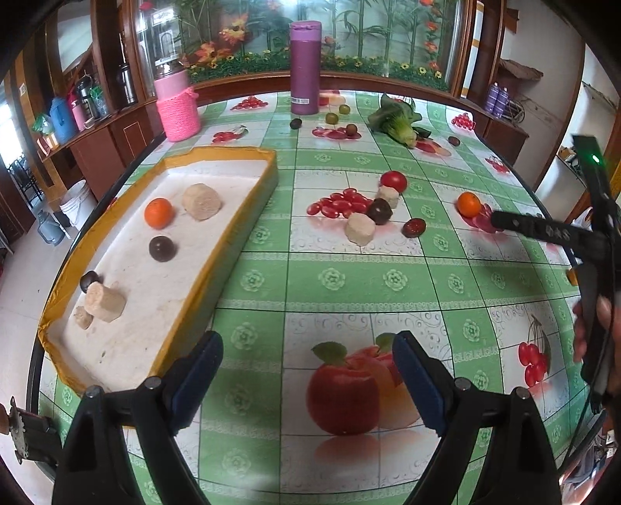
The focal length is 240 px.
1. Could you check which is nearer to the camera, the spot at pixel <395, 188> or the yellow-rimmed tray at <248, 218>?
The yellow-rimmed tray at <248, 218>.
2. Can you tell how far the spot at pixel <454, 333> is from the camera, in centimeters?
17.2cm.
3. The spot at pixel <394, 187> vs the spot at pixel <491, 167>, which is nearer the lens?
The spot at pixel <394, 187>.
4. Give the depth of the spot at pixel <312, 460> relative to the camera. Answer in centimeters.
12.1cm.
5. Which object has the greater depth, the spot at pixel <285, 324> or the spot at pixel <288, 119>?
The spot at pixel <288, 119>.
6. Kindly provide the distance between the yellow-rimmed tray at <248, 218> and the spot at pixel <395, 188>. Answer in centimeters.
17.3cm.
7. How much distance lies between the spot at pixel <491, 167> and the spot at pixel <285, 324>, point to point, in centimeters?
52.7cm.
